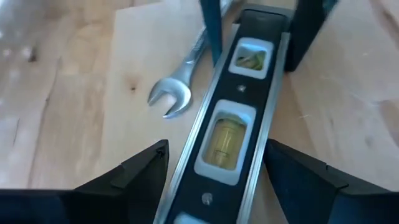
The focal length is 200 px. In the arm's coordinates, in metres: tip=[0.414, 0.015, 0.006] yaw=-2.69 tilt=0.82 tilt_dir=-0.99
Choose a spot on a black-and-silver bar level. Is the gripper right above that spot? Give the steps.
Black-and-silver bar level: at (227, 133)
Going straight down, the gripper lands at: (219, 150)
Gap right in the picture: about 0.006 m
Gap up in the picture: about 0.009 m
Picture right, in the arm's axes = (cos(yaw), sin(yaw)) = (cos(-2.69), sin(-2.69)) = (-0.900, -0.436)
Picture up, in the arm's axes = (-sin(yaw), cos(yaw)) = (0.436, -0.900)
Move = gap right * picture right + gap up * picture up = 0.006 * (-0.900, -0.436) + 0.009 * (0.436, -0.900) = (-0.001, -0.011) m
Goal = tip + move = (0.414, 0.015) + (-0.001, -0.011) = (0.413, 0.004) m
Distance to move = sqrt((-0.001)^2 + (-0.011)^2) = 0.011 m
Lined up (within 0.02 m)? 0.011 < 0.02, so yes
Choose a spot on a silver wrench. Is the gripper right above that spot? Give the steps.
Silver wrench: at (178, 88)
Going straight down, the gripper lands at: (219, 150)
Gap right in the picture: about -0.027 m
Gap up in the picture: about 0.047 m
Picture right, in the arm's axes = (cos(yaw), sin(yaw)) = (cos(-2.69), sin(-2.69)) = (-0.900, -0.436)
Picture up, in the arm's axes = (-sin(yaw), cos(yaw)) = (0.436, -0.900)
Move = gap right * picture right + gap up * picture up = -0.027 * (-0.900, -0.436) + 0.047 * (0.436, -0.900) = (0.045, -0.031) m
Goal = tip + move = (0.414, 0.015) + (0.045, -0.031) = (0.459, -0.016) m
Distance to move = sqrt(0.045^2 + (-0.031)^2) = 0.055 m
Lined up (within 0.02 m)? 0.055 >= 0.02, so no
